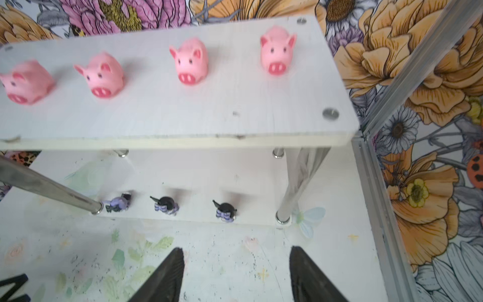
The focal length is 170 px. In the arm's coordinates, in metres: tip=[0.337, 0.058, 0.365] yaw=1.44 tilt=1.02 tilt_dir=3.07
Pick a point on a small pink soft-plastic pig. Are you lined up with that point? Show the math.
Small pink soft-plastic pig: at (190, 57)
Where the gripper would land if lowered vertically: (249, 267)
Error right in the image ≈ -0.040 m
Error up in the image ≈ 0.155 m
Image right, in the arm's axes = (cos(yaw), sin(yaw)) = (cos(1.44), sin(1.44)) = (0.130, 0.991)
Image up, in the arm's axes = (-sin(yaw), cos(yaw)) = (-0.991, 0.130)
Move = error right × image right + error up × image up = -0.040 × (0.130, 0.991) + 0.155 × (-0.991, 0.130) = (-0.159, -0.019) m
Target = tip + move = (0.337, 0.058) + (-0.159, -0.019) = (0.178, 0.039) m
Distance to move = √((-0.159)² + (-0.019)²) = 0.160 m
Lined up (within 0.02 m)? 0.160 ≥ 0.02, so no
